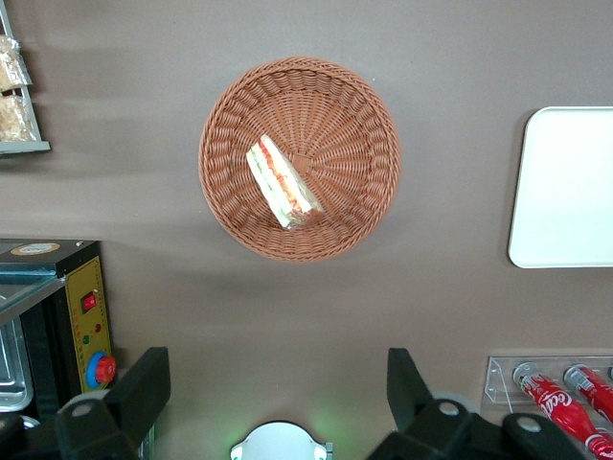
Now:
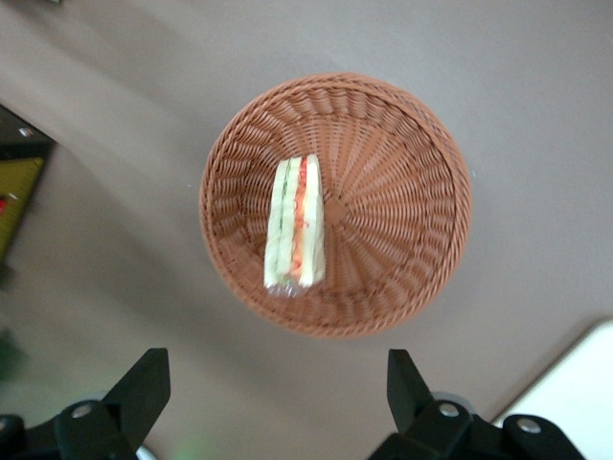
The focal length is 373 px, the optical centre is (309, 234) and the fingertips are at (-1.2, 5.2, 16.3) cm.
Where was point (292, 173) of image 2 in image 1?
[258, 155]
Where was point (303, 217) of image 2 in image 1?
[280, 173]
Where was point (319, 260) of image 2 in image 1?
[309, 195]
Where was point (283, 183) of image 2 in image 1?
[256, 164]
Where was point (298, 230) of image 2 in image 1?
[282, 183]
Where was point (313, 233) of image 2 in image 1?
[293, 179]
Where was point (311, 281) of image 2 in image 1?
[310, 207]
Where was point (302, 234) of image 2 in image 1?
[286, 183]
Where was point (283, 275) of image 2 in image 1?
[290, 213]
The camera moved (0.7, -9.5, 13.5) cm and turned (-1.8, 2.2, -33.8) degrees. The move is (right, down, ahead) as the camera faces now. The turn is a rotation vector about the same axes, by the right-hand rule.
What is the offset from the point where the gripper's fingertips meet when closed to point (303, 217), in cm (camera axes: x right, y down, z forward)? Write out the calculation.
Match in image 1: (280, 173)
Lens distortion: small
Corrected for the turn = (280, 173) rotated by (1.8, -2.2, 33.8) degrees = (309, 151)
Parallax in y = 151 - 217 = -66 px
Pixels from centre = 151 - 234 = -83 px
Depth = (focal length * move down - pixels from centre * move ahead) / parallax = (373 * (-9.5) - (-83) * 13.5) / (-66) = (-3543.5 - (-1120.5)) / (-66) = -2423 / (-66) = 36.7 cm
Right of the camera = (x - centre x) * depth / focal length = (303 - 309) * 36.7 / 373 = -0.6 cm
Down from the camera = (y - centre y) * depth / focal length = (217 - 234) * 36.7 / 373 = -1.7 cm
From the fingertips = (right, down, depth) - fingertips = (-0.6, -1.7, 36.7) - (-1.2, 5.2, 16.3) = (0.6, -6.9, 20.4) cm
Between the fingers? no
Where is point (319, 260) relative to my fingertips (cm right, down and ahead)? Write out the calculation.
Match in image 1: (309, 195)
Lens distortion: small
Corrected for the turn = (309, 195) rotated by (1.8, -2.2, 33.8) degrees = (321, 186)
Parallax in y = 186 - 260 = -74 px
Pixels from centre = 186 - 234 = -48 px
Depth = (focal length * move down - pixels from centre * move ahead) / parallax = (373 * (-9.5) - (-48) * 13.5) / (-74) = (-3543.5 - (-648)) / (-74) = -2895.5 / (-74) = 39.1 cm
Right of the camera = (x - centre x) * depth / focal length = (319 - 309) * 39.1 / 373 = 1.0 cm
Down from the camera = (y - centre y) * depth / focal length = (260 - 234) * 39.1 / 373 = 2.7 cm
From the fingertips = (right, down, depth) - fingertips = (1.0, 2.7, 39.1) - (-1.2, 5.2, 16.3) = (2.2, -2.5, 22.8) cm
Between the fingers? no
